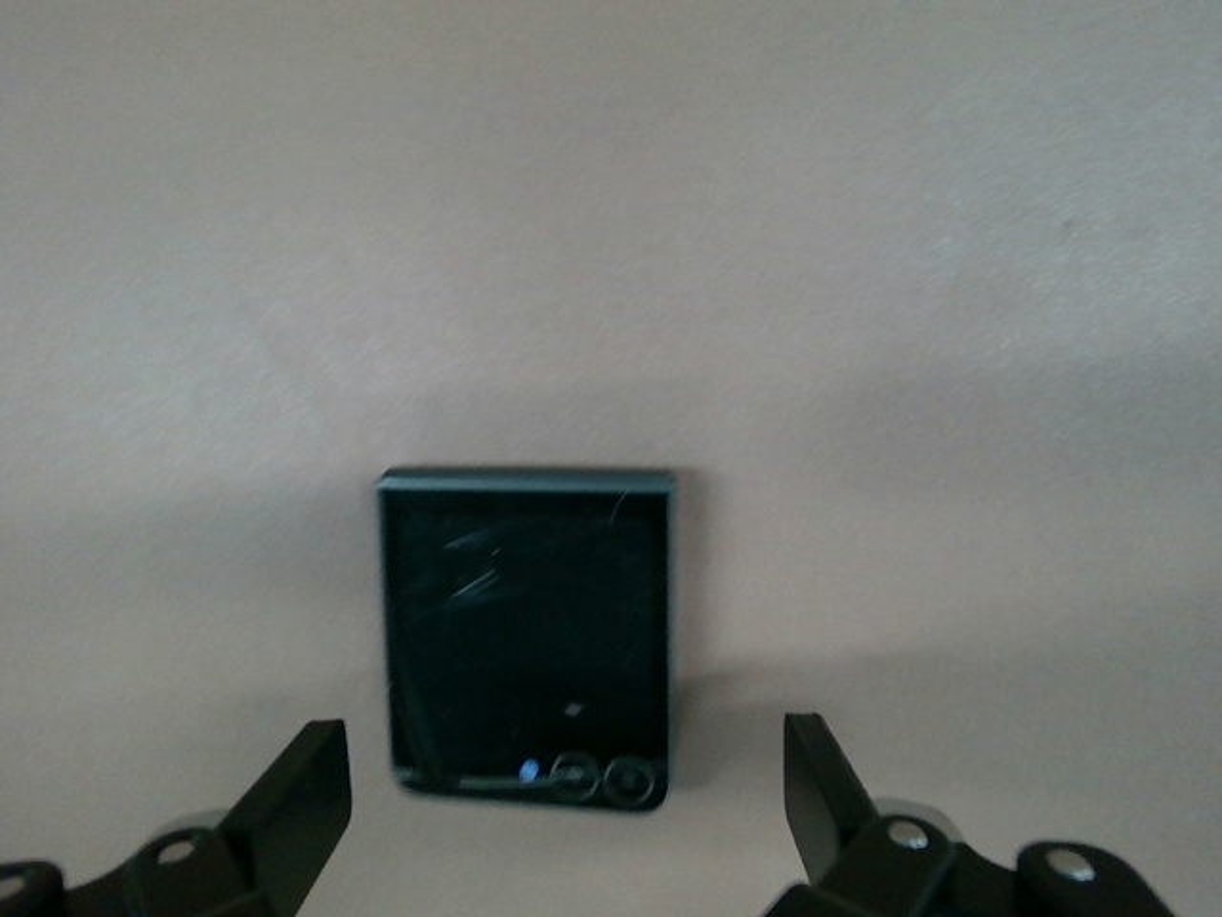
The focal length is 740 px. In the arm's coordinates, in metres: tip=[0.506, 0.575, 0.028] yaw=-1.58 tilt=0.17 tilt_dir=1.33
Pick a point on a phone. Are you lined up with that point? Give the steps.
Phone: pixel (529, 635)
Where the gripper would land: (578, 708)
Gap right in the image ≈ -0.011 m
Gap up in the image ≈ 0.018 m
Image right, in the arm's axes = (cos(yaw), sin(yaw)) = (cos(-1.58), sin(-1.58)) = (-0.009, -1.000)
Image up, in the arm's axes = (-sin(yaw), cos(yaw)) = (1.000, -0.009)
Move = gap right × image right + gap up × image up = -0.011 × (-0.009, -1.000) + 0.018 × (1.000, -0.009) = (0.018, 0.011) m
Goal = tip + move = (0.506, 0.575) + (0.018, 0.011) = (0.524, 0.586) m
Distance to move = √(0.018² + 0.011²) = 0.021 m
Lined up (within 0.02 m)? 0.021 ≥ 0.02, so no
